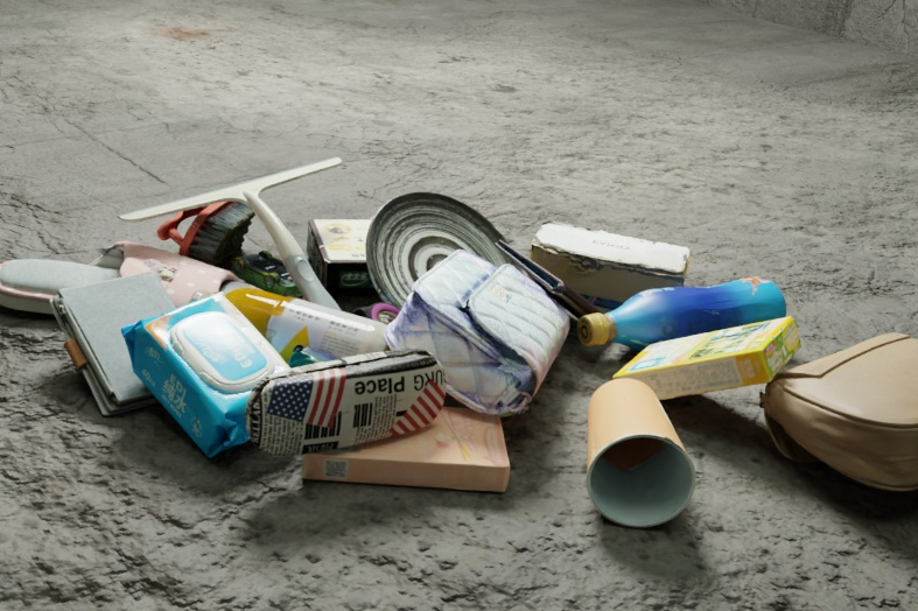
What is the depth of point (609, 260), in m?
1.127
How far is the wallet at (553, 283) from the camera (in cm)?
105.2
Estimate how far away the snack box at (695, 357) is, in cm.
93.6
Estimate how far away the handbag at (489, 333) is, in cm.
93.0
